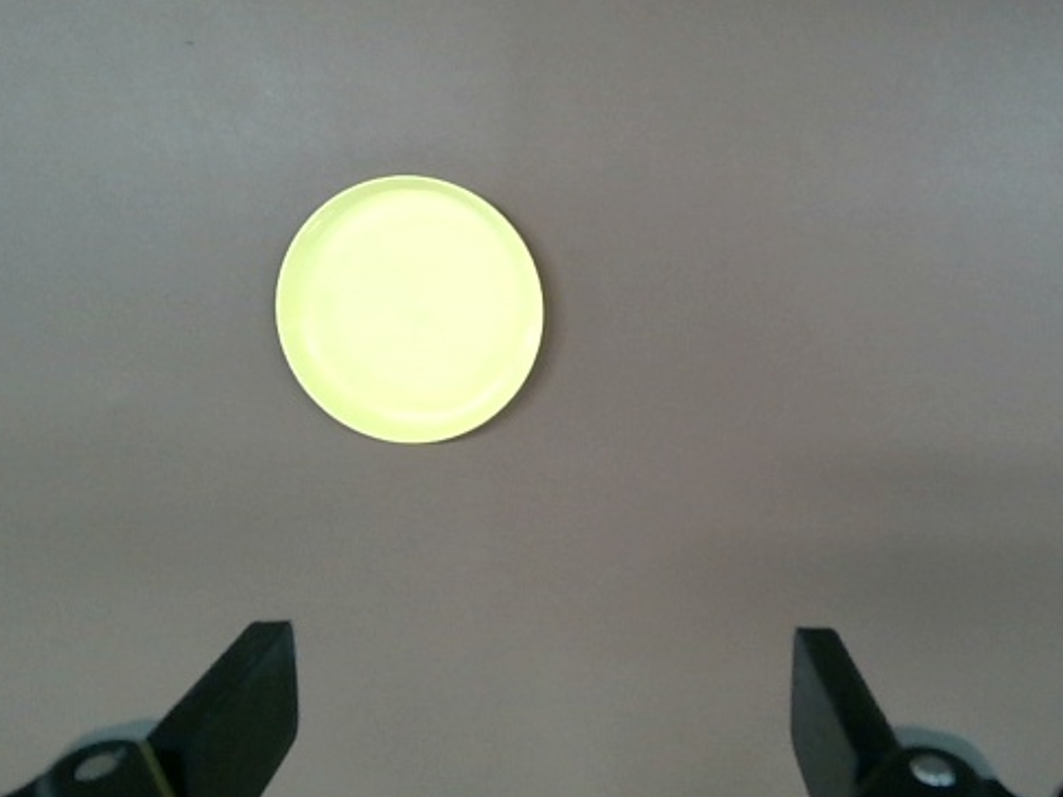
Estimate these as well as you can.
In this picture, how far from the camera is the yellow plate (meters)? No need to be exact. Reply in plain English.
The distance from the camera to the yellow plate is 0.60 metres.
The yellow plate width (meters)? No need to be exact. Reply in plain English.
The real-world width of the yellow plate is close to 0.19 metres.
